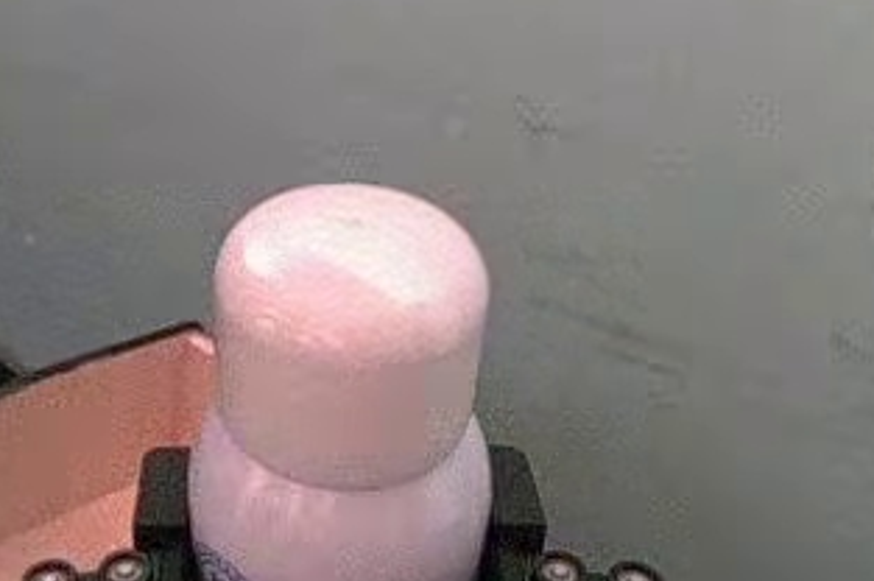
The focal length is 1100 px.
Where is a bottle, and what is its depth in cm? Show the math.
Position in the image: (336, 459)
Opposite edges: (193, 457), (486, 453)
Size in pixels = sqrt((486 - 193)^2 + (457 - 453)^2) = 293 px
Physical size: about 3.8 cm
Distance from the camera = focal length * physical size / size in pixels = 1100 * 3.8 / 293 = 14.3 cm
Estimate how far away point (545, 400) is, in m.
0.39
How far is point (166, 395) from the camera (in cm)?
38.0
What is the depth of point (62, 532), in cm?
35.5
